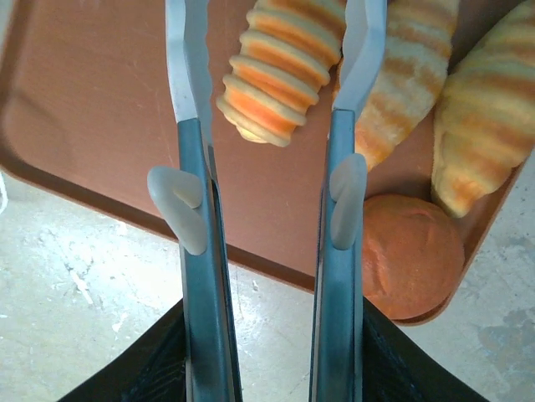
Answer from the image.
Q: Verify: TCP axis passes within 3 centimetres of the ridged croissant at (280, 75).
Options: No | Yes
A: No
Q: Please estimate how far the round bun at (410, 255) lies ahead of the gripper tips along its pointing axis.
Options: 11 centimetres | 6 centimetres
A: 11 centimetres
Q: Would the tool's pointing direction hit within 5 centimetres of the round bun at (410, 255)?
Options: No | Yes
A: No
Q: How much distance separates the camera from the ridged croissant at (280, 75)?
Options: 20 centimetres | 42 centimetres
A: 20 centimetres
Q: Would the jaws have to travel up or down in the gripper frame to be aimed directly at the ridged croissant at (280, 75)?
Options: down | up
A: up
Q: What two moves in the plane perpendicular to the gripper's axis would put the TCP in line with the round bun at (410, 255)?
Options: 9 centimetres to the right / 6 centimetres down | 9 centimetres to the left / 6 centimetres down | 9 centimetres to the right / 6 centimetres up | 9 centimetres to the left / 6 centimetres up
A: 9 centimetres to the right / 6 centimetres down
